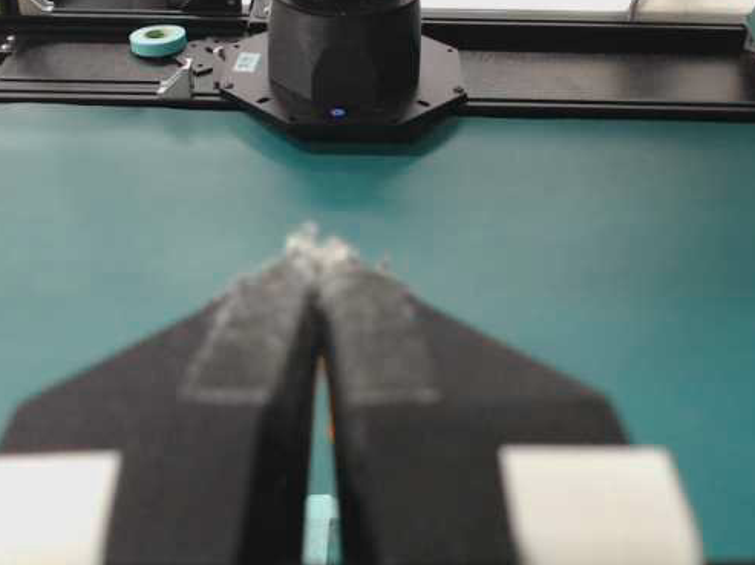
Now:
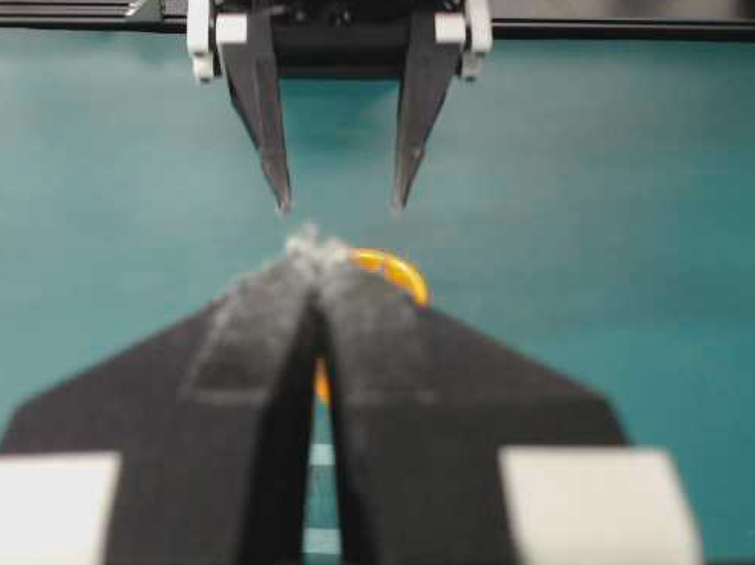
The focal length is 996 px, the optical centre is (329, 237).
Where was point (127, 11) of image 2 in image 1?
[159, 89]
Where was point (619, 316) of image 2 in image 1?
[627, 379]
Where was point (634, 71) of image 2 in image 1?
[641, 149]
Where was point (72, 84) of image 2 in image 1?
[106, 156]
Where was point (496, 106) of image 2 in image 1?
[509, 180]
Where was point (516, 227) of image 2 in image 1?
[528, 294]
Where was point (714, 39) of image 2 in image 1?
[718, 119]
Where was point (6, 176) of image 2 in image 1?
[44, 241]
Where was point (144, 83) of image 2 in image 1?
[174, 156]
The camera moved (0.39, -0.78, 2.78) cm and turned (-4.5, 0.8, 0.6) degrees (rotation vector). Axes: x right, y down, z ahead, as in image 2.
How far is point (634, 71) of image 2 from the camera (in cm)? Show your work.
Same point in image 1: (641, 149)
Lens distortion: small
Without the rotation = (641, 149) rotated by (4.5, -0.8, -0.6) degrees = (628, 67)
Parallax in x = 628 − 634 = -6 px, too small to triangulate
Depth by eye ≈ 71.2 cm
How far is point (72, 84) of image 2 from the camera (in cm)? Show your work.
Same point in image 1: (106, 156)
Lens distortion: small
Without the rotation = (106, 156) rotated by (4.5, -0.8, -0.6) degrees = (88, 79)
Parallax in x = 88 − 72 = 16 px
Pixels from centre = 88 − 329 = -241 px
Depth = (focal length × move right − pixels from centre × move ahead) ÷ parallax = (996 × 0.39 − (-241) × 2.78) ÷ 16 = (388.44 − (-669.98)) ÷ 16 = 1058.42 ÷ 16 = 66.2 cm
